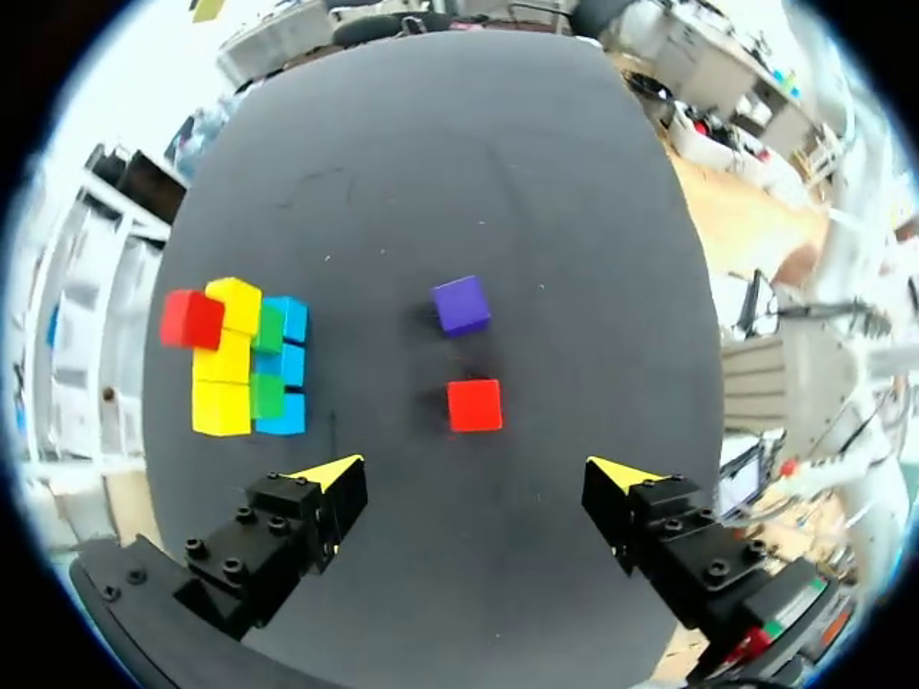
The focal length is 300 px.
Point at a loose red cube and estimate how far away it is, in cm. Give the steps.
Pixel: (474, 406)
Edges: (448, 408), (501, 404)
Apparent size = √((501 - 448)² + (408 - 404)²) = 53 px
True size ≈ 3.1 cm
Depth = focal length · true size / apparent size = 300 · 3.1 / 53 = 17.5 cm
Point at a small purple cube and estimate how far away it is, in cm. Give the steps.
Pixel: (460, 305)
Edges: (436, 314), (486, 299)
Apparent size = √((486 - 436)² + (314 - 299)²) = 52 px
True size ≈ 3.2 cm
Depth = focal length · true size / apparent size = 300 · 3.2 / 52 = 18.5 cm
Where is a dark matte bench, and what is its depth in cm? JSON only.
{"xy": [503, 172], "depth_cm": 23.6}
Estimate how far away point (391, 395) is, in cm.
20.9
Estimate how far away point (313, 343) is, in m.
0.22
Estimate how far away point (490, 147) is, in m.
0.24
